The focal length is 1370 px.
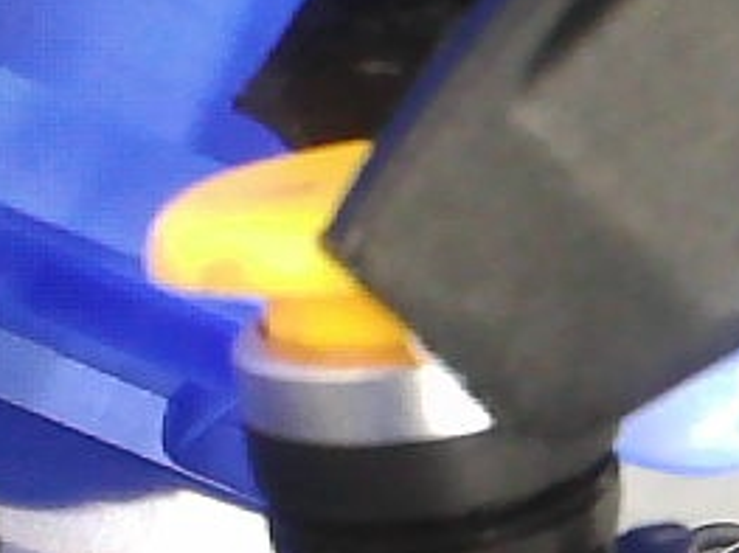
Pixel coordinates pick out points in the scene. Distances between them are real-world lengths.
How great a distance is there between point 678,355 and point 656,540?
4.2 cm

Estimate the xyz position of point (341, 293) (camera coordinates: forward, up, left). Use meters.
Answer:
(0.103, -0.001, 0.002)

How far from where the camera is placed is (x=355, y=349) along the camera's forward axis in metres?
0.10

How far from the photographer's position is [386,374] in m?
0.10

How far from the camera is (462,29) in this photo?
0.264 feet

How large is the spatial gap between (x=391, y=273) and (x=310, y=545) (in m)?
0.04

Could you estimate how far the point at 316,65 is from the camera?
0.12 meters

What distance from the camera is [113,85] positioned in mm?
335

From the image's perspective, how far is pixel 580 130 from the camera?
0.258 feet

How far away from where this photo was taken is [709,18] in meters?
0.08

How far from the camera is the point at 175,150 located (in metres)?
0.17

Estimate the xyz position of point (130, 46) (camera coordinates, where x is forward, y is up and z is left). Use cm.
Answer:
(33.9, 5.6, 5.8)

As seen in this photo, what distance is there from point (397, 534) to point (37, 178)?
0.07 metres

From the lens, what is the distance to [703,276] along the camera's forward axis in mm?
82

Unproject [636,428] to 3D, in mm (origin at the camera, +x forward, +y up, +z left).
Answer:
(172, -19, -34)

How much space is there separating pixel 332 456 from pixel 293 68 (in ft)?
0.11
